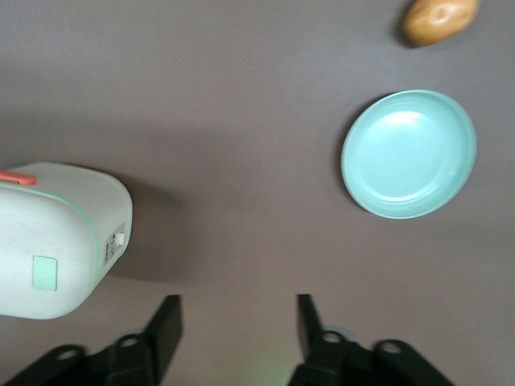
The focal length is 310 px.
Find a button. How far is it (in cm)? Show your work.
Position in the image: (45, 265)
Endpoints: (33, 273), (56, 273)
Size in the image = 56 - 33 = 23 px
Real size ≈ 2.5 cm
Distance = focal length · real size / size in the image = 310 · 2.5 / 23 = 33.7 cm
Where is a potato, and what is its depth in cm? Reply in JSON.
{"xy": [431, 20], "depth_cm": 39.1}
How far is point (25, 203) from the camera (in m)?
0.333
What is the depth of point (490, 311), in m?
0.572
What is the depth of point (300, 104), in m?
0.468
